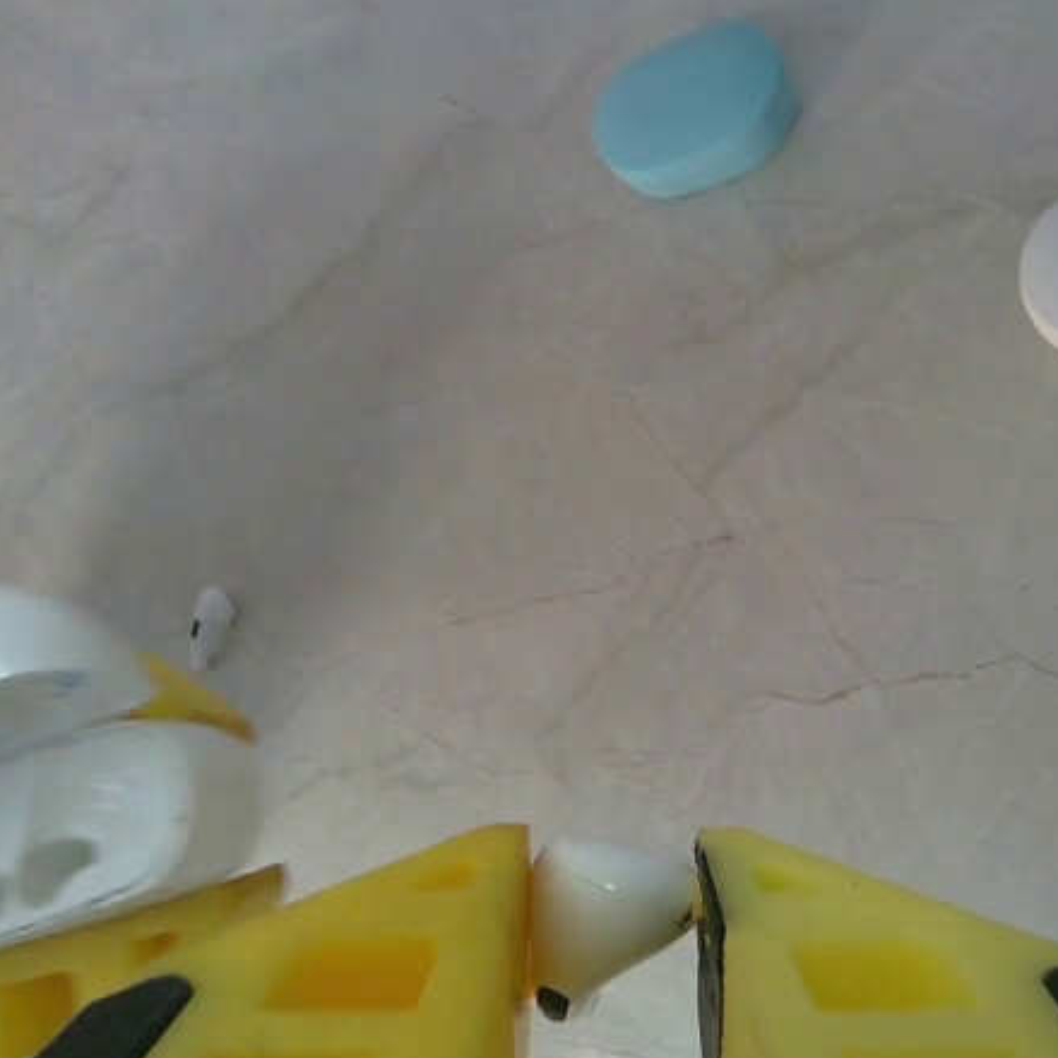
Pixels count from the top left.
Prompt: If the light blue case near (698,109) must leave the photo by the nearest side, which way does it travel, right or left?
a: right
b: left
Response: a

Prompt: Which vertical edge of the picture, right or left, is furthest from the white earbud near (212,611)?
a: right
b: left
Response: a

